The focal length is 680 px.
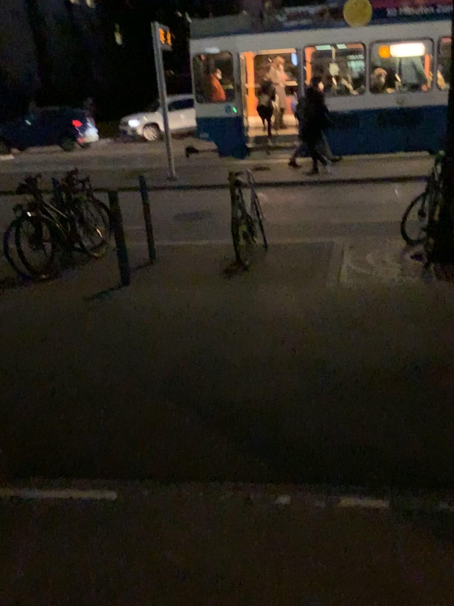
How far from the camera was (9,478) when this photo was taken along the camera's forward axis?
3.10m

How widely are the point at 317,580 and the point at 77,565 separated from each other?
2.69 feet

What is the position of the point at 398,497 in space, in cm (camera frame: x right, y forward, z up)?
(68, 267, -78)

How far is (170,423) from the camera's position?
3672 mm

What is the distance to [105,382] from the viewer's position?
4.29m

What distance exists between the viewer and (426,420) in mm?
3486

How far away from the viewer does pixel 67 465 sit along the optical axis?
3.25 meters

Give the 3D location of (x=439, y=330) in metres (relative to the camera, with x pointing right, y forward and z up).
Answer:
(1.53, 4.82, -0.20)

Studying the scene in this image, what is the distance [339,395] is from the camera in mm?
3876

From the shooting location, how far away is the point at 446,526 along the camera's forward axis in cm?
234

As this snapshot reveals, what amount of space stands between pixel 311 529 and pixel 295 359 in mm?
2106

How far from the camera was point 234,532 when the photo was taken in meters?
2.41

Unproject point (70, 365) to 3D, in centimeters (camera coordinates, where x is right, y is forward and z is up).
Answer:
(-105, 458, -43)

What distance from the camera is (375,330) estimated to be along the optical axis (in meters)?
4.89
